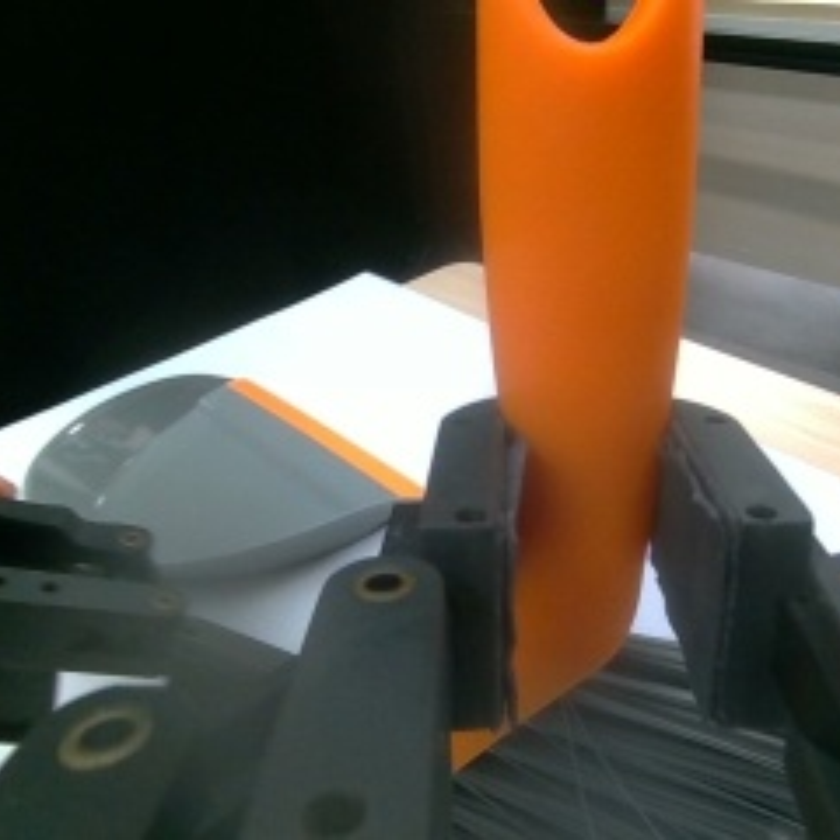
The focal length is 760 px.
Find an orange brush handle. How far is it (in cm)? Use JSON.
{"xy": [589, 106], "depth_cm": 7.6}
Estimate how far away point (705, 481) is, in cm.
8.3
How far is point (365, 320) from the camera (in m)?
0.547
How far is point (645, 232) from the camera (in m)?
0.082
